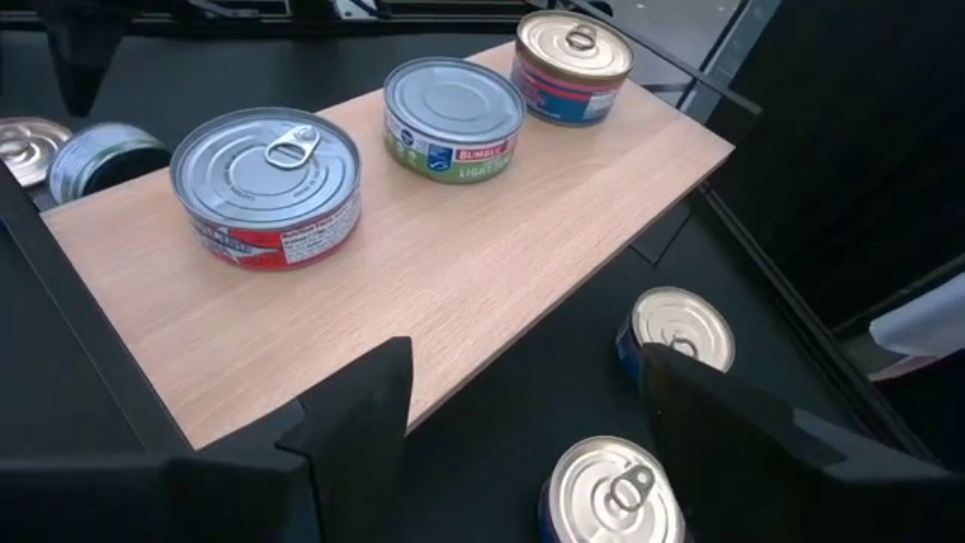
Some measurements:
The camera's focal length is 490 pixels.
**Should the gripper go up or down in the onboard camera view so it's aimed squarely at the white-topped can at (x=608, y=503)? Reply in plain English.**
Down from the camera's view.

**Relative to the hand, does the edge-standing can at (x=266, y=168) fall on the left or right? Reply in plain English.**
It's left for the edge-standing can at (x=266, y=168).

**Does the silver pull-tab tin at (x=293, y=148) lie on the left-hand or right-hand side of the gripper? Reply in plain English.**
It's left for the silver pull-tab tin at (x=293, y=148).

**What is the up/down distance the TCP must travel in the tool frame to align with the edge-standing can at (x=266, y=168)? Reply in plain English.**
The edge-standing can at (x=266, y=168) is 2.1 cm up.

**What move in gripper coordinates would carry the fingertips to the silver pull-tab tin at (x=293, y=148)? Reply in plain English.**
The gripper should go 10.9 cm left, 2.9 cm up and 15.9 cm forward.

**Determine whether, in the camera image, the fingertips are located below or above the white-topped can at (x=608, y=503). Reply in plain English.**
The fingertips appear above the white-topped can at (x=608, y=503) in the camera image.

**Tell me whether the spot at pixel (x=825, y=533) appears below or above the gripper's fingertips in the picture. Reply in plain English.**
In the picture, the spot at pixel (x=825, y=533) is below the gripper's fingertips.

